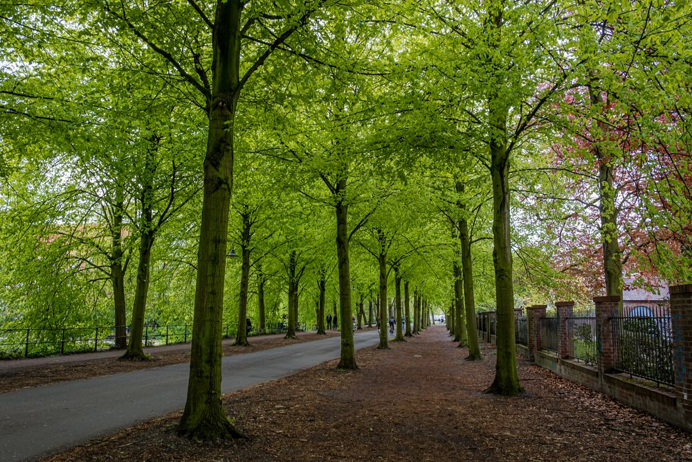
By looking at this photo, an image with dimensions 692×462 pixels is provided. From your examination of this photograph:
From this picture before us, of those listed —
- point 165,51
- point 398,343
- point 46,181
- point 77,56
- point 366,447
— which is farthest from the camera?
point 398,343

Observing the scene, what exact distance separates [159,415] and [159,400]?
149 centimetres

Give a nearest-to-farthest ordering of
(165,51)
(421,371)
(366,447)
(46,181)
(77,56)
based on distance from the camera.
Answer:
(366,447), (165,51), (77,56), (421,371), (46,181)

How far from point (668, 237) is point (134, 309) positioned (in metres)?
16.6

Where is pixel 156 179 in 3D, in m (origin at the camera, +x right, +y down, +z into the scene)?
(-6.05, -1.65, 14.58)

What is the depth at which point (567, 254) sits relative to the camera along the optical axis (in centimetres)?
1750

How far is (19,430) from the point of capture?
6.12 metres

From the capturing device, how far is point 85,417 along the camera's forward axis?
699 cm

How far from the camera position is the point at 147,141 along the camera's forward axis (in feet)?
39.8

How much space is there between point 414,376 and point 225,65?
971cm

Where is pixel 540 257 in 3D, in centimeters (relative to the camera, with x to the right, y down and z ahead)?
(738, 100, 1741)

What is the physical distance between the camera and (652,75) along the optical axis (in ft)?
22.3

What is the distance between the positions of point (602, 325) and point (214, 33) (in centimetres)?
947

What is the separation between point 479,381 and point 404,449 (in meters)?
6.69

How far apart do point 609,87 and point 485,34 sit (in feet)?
6.89

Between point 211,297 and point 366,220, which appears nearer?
point 211,297

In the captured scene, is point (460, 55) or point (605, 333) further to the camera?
point (605, 333)

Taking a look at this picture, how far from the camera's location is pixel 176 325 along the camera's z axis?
24.9 m

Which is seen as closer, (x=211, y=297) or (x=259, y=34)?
(x=211, y=297)

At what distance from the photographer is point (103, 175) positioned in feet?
51.1

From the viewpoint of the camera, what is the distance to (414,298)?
47.6m

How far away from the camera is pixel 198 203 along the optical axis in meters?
16.2

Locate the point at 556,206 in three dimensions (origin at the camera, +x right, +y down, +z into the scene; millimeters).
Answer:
(5981, -687, 12992)
